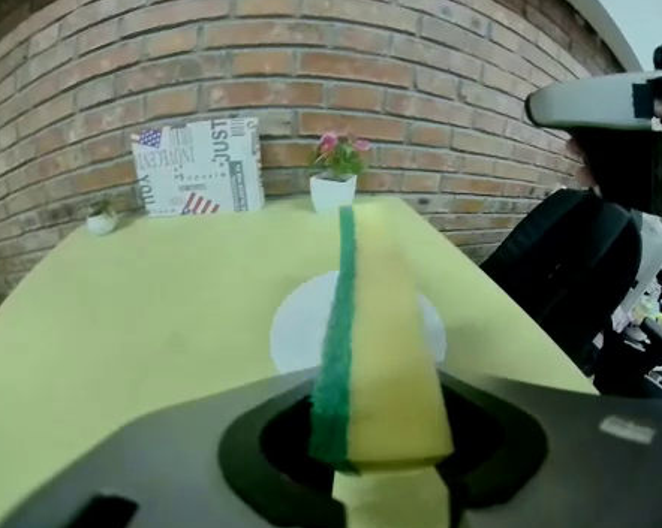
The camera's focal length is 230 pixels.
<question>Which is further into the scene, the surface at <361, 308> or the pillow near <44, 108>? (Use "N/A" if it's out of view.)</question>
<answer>N/A</answer>
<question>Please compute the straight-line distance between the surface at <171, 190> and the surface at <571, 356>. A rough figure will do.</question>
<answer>I get 0.86 m.</answer>
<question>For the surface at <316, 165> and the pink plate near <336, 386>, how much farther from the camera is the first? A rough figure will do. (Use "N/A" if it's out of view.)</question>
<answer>N/A</answer>
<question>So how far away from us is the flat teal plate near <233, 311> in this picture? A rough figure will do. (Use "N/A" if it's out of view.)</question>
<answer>N/A</answer>
